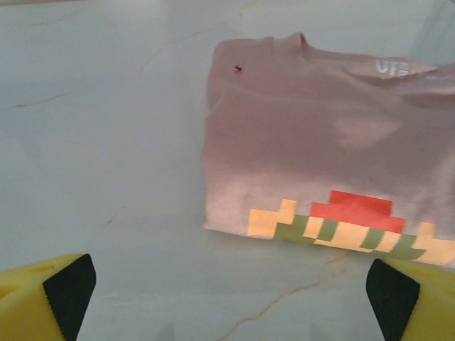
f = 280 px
Q1. What two moves in the plane at right angles to the fingers would put the TCP in line with the folded pink t-shirt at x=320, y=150?
A1. 4.5 cm to the right and 1.9 cm up

Q2. how far do I still have to push forward to be even with the folded pink t-shirt
A2. 6.1 cm

